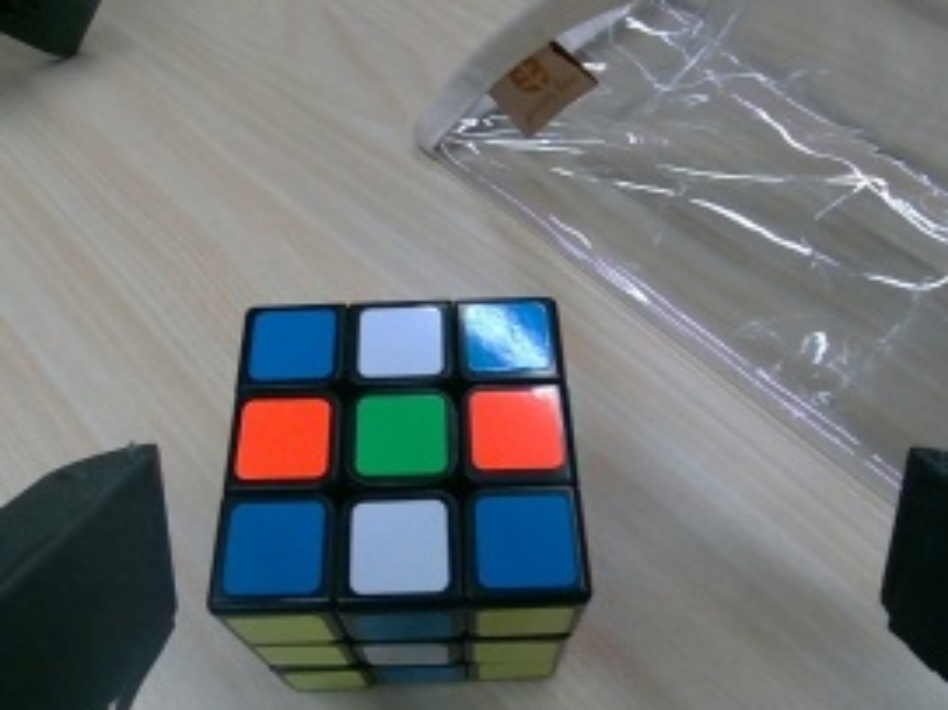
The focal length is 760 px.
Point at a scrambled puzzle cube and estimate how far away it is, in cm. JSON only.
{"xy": [400, 463], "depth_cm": 12.0}
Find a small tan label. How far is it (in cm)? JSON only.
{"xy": [543, 82], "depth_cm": 21.1}
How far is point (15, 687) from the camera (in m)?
0.061
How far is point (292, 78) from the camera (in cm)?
25.8
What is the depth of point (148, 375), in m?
0.197
